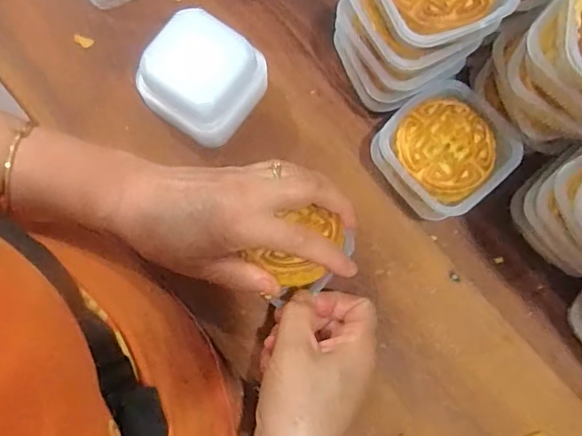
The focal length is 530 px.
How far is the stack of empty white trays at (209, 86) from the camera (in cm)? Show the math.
Opposite edges: (152, 39), (251, 112)
Physical span: about 9.3 cm
Span in pixels = sqrt((251 - 152)^2 + (112 - 39)^2) = 123 px
Distance from the camera = focal length * physical span / span in pixels = 530 * 9.3 / 123 = 40.1 cm
